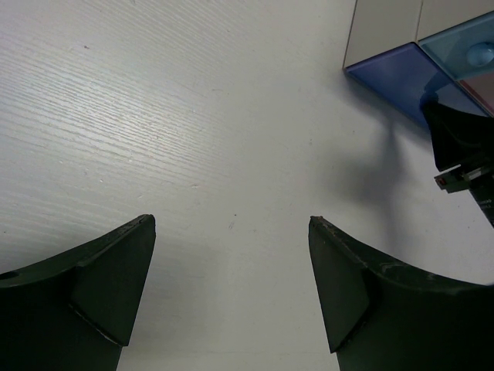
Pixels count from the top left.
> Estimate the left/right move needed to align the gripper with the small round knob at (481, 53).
20.2 centimeters to the right
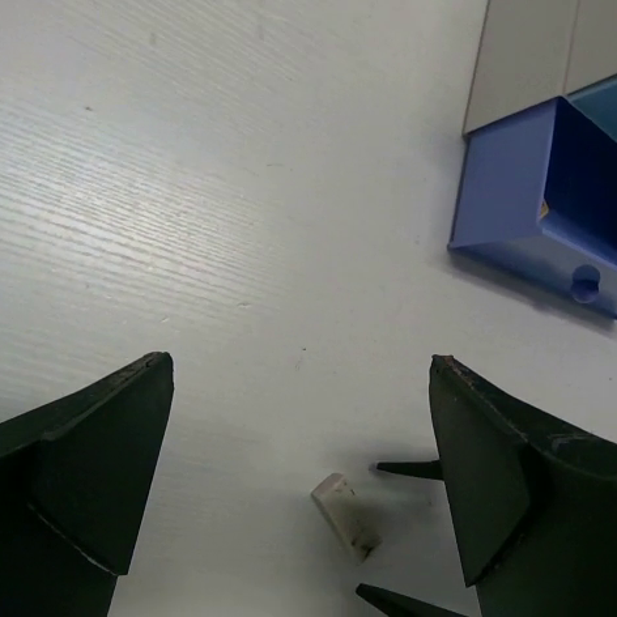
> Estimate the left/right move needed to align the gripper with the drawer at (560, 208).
20.8 centimeters to the right
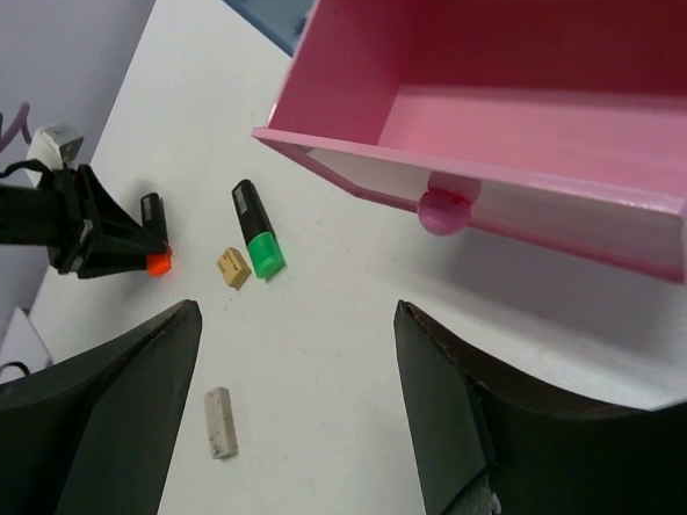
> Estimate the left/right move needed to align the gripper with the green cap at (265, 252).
3.7 centimeters to the left
